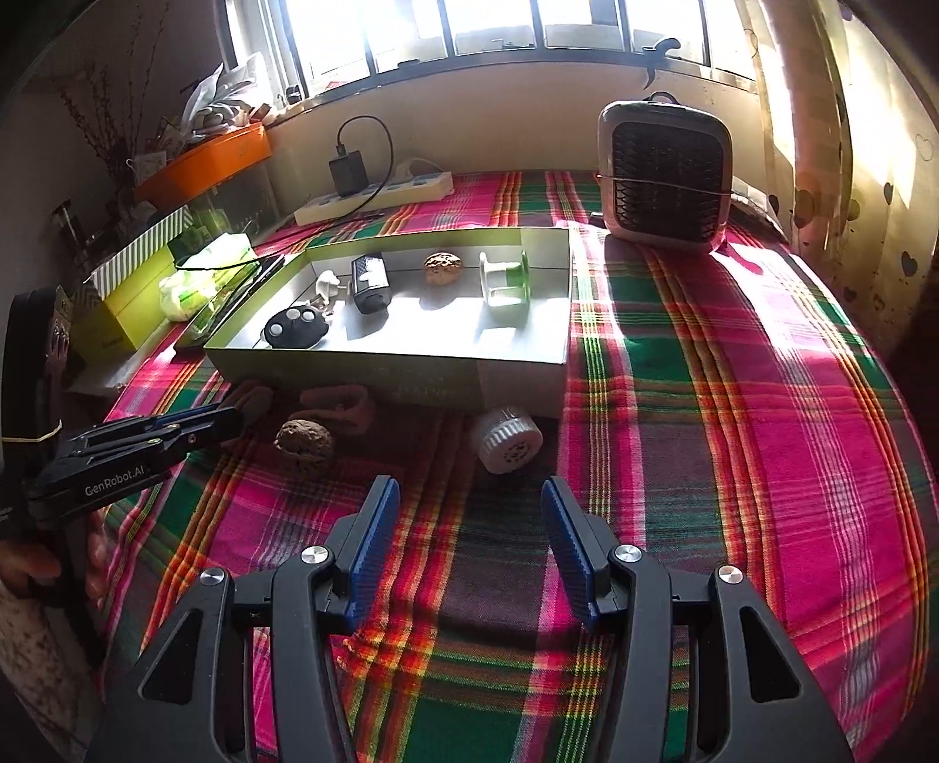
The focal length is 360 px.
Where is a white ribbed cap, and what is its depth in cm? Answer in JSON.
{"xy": [510, 444], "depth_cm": 14.3}
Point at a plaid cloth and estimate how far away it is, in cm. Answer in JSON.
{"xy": [732, 422], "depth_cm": 14.9}
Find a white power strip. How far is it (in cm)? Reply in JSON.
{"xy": [435, 186], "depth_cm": 42.8}
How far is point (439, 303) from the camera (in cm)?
25.1
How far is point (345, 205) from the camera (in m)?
0.47
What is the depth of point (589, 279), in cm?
25.0
